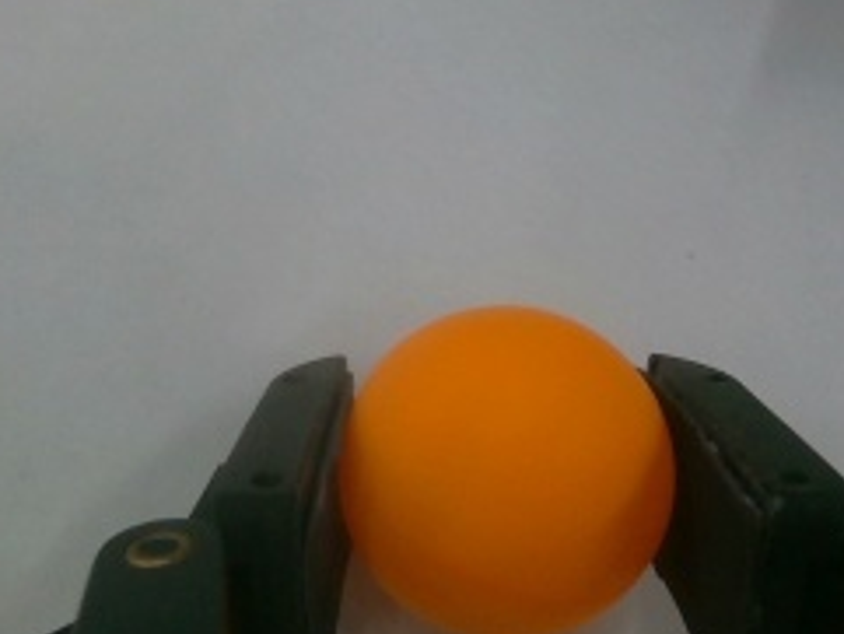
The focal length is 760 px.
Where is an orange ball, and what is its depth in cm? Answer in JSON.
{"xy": [509, 467], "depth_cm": 7.0}
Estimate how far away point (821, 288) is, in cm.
14.3
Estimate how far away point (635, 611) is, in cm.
10.9
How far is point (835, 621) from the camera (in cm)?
6.8
